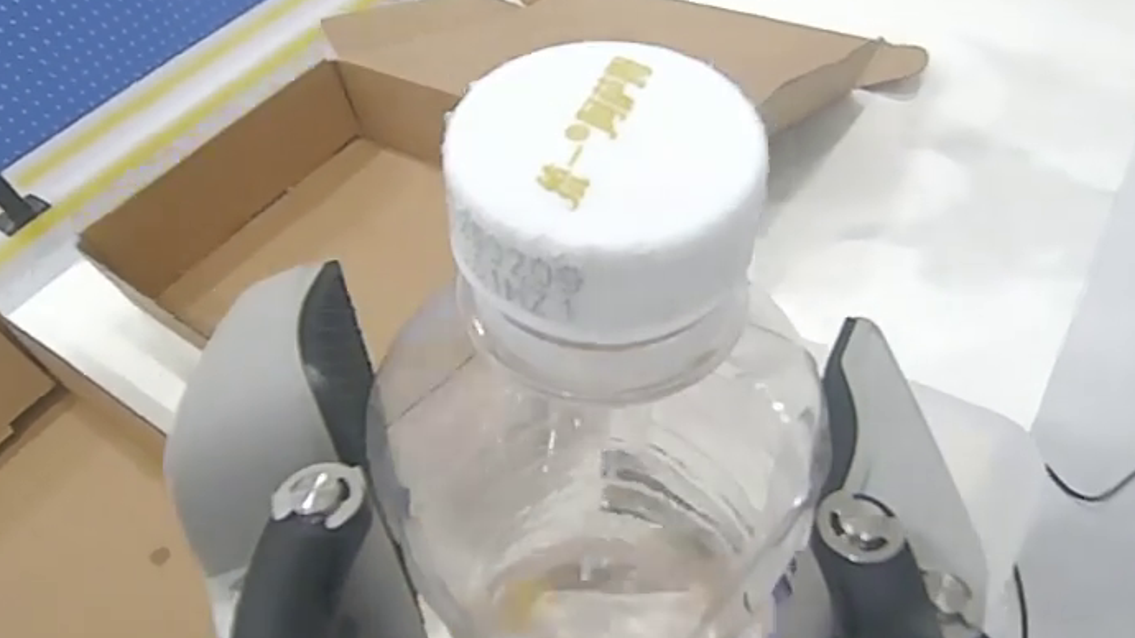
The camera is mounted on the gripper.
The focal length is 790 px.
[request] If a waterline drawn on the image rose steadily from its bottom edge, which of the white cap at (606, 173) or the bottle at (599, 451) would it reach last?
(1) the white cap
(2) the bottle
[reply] 1
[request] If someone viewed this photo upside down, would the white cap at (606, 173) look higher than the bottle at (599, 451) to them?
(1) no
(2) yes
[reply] 1
